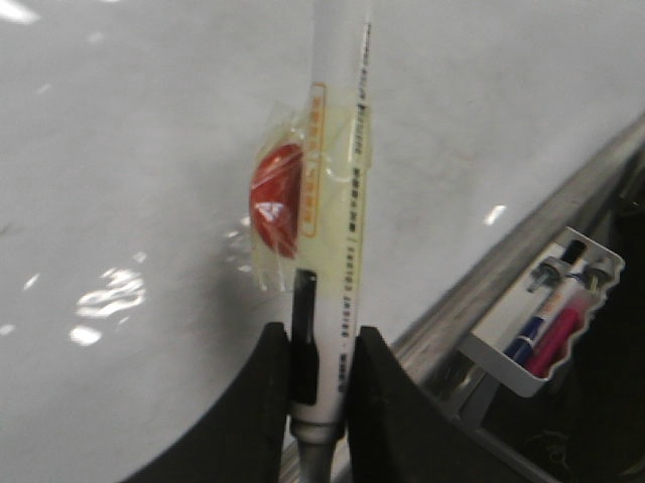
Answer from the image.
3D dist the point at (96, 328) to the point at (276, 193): 6.1 centimeters
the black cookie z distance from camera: not visible
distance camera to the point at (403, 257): 20.6 centimeters
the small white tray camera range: 41.4 centimeters
